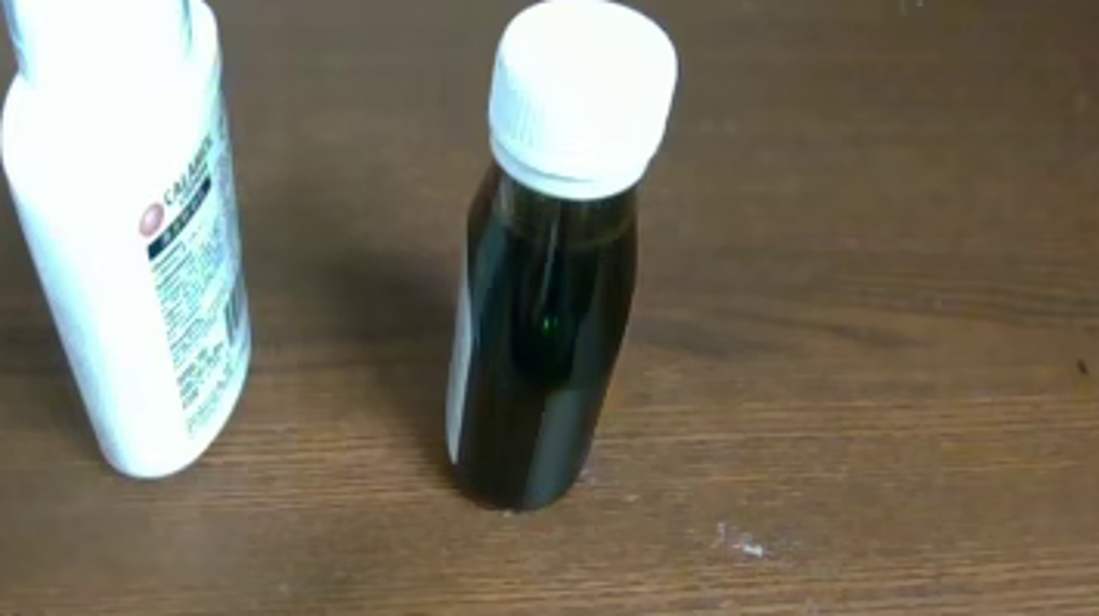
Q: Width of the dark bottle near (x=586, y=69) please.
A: 3.3 cm
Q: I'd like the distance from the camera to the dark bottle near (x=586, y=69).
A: 16.3 cm
